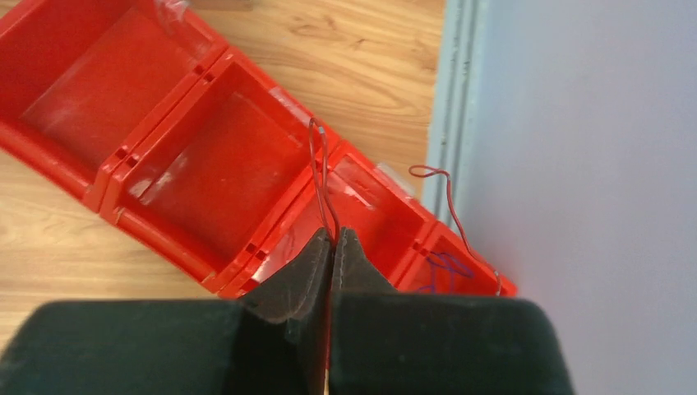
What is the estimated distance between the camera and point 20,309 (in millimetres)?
307

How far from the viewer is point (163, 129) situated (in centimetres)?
27.1

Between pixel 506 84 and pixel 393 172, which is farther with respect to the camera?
pixel 506 84

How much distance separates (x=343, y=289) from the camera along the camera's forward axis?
0.271 ft

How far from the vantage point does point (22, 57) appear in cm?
26.9

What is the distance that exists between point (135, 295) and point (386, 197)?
25.8 cm

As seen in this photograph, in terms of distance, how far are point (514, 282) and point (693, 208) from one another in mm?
173

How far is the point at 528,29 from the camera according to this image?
1.364ft

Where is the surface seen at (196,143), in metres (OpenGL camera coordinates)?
(-0.147, 0.051, -0.348)

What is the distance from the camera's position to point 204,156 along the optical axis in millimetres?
350

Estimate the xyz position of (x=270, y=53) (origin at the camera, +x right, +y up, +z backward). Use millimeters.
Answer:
(-79, 152, -375)

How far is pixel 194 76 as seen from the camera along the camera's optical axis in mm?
280

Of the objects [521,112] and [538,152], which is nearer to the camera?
[538,152]

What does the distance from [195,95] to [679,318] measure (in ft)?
1.260

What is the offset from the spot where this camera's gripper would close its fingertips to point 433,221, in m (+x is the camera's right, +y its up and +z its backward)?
(0.091, -0.007, -0.189)

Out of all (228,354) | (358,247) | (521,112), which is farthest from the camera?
(521,112)

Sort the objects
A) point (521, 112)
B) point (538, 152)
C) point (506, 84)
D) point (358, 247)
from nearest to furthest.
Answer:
point (358, 247) → point (538, 152) → point (521, 112) → point (506, 84)

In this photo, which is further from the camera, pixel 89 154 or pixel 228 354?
pixel 89 154

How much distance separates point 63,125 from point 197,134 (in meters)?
0.114

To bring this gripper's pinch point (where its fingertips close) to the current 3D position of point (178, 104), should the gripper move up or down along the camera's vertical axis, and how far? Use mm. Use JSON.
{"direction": "up", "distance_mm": 89}

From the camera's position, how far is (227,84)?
0.319m

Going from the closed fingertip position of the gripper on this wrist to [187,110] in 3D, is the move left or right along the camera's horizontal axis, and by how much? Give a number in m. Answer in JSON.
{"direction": "left", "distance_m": 0.118}

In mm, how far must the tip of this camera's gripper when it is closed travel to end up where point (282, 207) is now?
155

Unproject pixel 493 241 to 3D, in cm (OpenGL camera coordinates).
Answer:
(17.8, -5.5, -42.1)

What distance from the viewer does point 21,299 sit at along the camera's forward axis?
0.307 m

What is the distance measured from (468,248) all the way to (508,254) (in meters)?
0.080

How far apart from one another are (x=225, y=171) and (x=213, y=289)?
0.116 metres
